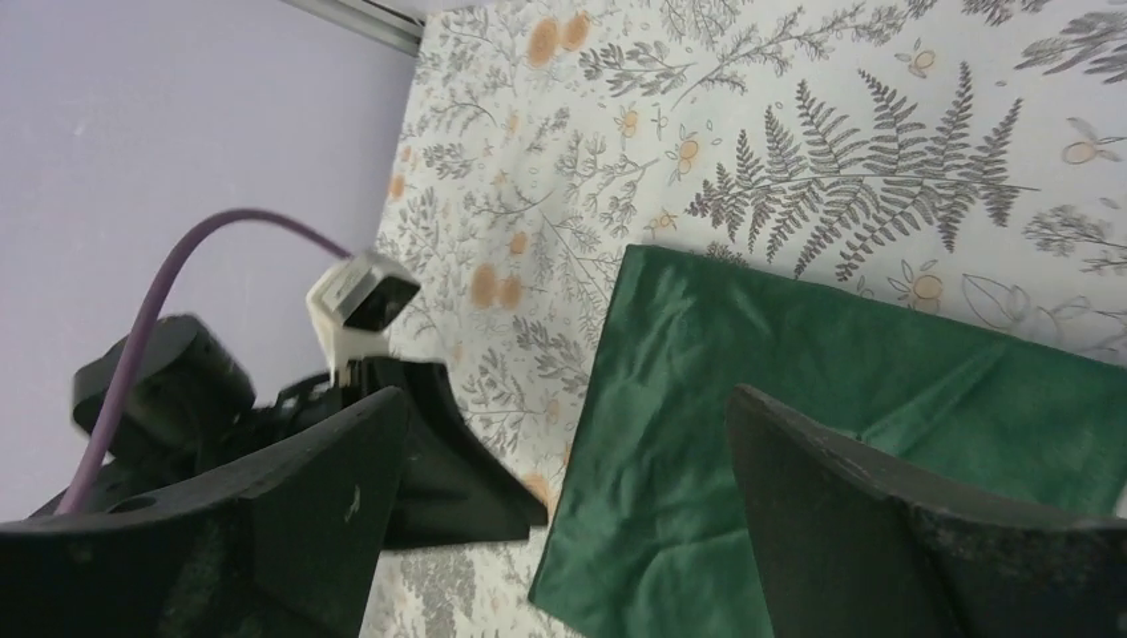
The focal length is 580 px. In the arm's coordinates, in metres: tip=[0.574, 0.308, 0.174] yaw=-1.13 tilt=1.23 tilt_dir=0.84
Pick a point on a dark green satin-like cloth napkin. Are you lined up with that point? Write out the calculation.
Dark green satin-like cloth napkin: at (1000, 411)
Where the gripper would land, going straight down: (836, 406)
Gap right in the picture ≈ 0.061 m
Gap up in the picture ≈ -0.004 m
Picture right, in the arm's axes = (cos(yaw), sin(yaw)) = (cos(-1.13), sin(-1.13)) = (0.427, -0.904)
Picture up, in the arm's axes = (-sin(yaw), cos(yaw)) = (0.904, 0.427)
Move = gap right × picture right + gap up × picture up = 0.061 × (0.427, -0.904) + (-0.004) × (0.904, 0.427) = (0.022, -0.057) m
Target = tip + move = (0.574, 0.308) + (0.022, -0.057) = (0.596, 0.251) m
Length of the move = √(0.022² + (-0.057)²) = 0.061 m
Lined up (within 0.02 m)? 0.061 ≥ 0.02, so no
